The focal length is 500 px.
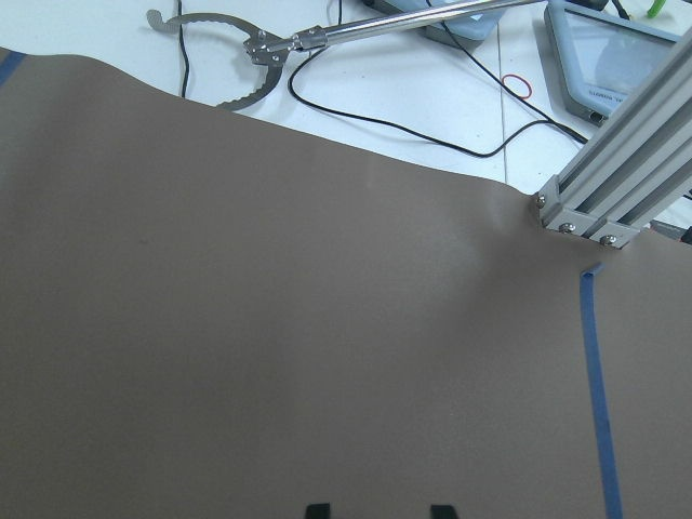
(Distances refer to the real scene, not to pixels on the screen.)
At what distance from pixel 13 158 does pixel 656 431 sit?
1.335 ft

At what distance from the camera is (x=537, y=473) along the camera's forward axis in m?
0.27

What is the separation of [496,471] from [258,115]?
1.252 ft

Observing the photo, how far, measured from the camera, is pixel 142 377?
242mm

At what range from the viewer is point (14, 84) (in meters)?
0.31

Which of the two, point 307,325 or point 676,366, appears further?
point 676,366

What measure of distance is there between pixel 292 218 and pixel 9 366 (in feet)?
0.54

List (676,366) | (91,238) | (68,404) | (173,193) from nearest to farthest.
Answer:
1. (68,404)
2. (91,238)
3. (173,193)
4. (676,366)

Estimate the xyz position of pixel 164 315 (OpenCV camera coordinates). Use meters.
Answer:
(-0.094, 0.027, 0.260)

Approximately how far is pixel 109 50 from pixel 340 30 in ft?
0.76

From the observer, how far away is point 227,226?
297 millimetres

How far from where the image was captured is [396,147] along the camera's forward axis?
519 millimetres

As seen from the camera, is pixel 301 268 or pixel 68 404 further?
pixel 301 268

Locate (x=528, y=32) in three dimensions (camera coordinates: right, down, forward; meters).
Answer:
(0.255, -0.322, 0.705)

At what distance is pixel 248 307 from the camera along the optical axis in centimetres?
27.4

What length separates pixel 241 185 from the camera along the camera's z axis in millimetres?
315

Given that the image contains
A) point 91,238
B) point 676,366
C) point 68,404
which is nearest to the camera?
point 68,404

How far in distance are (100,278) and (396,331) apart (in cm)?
16.2

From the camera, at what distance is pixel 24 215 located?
26.9 centimetres

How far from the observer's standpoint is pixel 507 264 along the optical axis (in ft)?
1.10

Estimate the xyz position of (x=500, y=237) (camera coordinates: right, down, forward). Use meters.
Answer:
(0.106, -0.017, 0.346)

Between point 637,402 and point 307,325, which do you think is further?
point 637,402

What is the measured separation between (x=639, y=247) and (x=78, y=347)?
0.38 meters
